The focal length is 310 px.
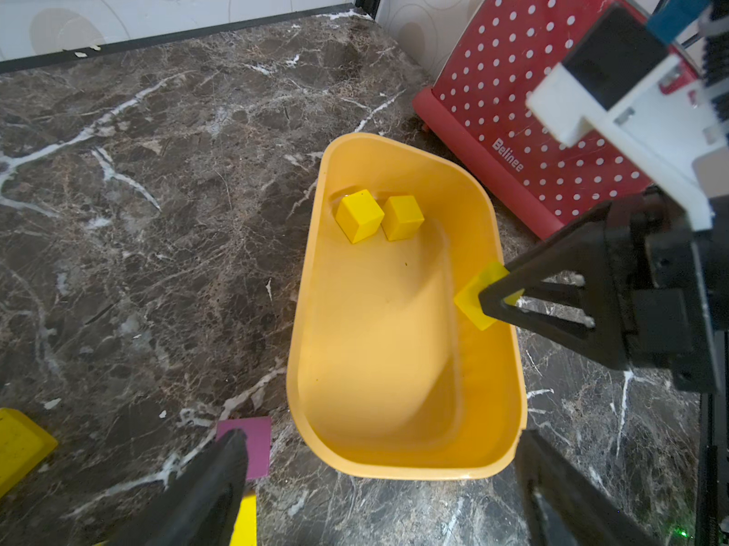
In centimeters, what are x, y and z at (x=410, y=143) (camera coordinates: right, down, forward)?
(6.0, -15.6, 38.9)

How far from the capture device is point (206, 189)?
0.899ft

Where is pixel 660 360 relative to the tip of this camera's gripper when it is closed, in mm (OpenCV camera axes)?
(121, -15, 28)

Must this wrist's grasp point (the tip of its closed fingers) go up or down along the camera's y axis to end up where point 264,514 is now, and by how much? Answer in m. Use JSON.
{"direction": "down", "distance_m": 0.090}

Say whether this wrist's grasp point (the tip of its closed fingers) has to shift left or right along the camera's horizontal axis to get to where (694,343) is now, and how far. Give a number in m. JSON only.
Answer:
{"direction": "right", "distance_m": 0.120}

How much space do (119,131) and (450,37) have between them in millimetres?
482

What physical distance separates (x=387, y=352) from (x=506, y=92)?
0.287 meters

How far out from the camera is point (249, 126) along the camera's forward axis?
1.043 ft

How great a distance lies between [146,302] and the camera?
22.3cm

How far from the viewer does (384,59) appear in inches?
17.71

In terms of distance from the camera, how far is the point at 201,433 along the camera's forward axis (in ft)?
0.661

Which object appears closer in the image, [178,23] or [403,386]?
[403,386]

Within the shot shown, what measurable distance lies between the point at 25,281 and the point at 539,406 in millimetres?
410

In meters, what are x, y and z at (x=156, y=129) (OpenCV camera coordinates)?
(-0.184, -0.120, 0.284)

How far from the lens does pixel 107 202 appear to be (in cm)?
24.4

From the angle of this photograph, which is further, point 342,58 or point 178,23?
point 342,58

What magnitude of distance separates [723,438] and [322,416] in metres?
0.481

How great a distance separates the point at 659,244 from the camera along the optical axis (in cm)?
10.7

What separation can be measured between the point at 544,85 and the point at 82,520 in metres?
0.315

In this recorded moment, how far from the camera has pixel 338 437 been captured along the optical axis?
217mm

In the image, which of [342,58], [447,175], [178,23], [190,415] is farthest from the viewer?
[342,58]

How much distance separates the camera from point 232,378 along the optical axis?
22.0 centimetres

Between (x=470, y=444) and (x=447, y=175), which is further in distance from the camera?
(x=447, y=175)

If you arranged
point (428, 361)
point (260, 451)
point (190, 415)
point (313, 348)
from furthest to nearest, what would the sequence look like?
point (428, 361) > point (313, 348) > point (190, 415) > point (260, 451)

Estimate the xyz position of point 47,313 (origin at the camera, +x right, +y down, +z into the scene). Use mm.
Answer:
(-199, 24, 205)

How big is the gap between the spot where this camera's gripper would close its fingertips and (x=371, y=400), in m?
0.148

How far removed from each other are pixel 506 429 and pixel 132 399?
24.2 centimetres
